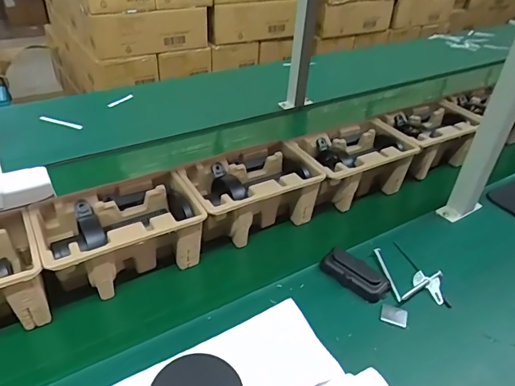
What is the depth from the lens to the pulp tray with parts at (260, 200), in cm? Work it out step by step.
Edge pixels: (204, 221), (325, 176)
True span across the view: about 23.2 cm
Span in the image = sqrt((325 - 204)^2 + (221 - 176)^2) = 129 px
Focal length: about 410 px
Distance from the camera = focal length * true span / span in the image = 410 * 23.2 / 129 = 73.7 cm
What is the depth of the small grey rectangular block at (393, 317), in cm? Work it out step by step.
Edge pixels: (380, 311), (407, 319)
True span across the view: about 4.1 cm
Span in the image = sqrt((407 - 380)^2 + (319 - 311)^2) = 28 px
Distance from the camera = focal length * true span / span in the image = 410 * 4.1 / 28 = 60.0 cm
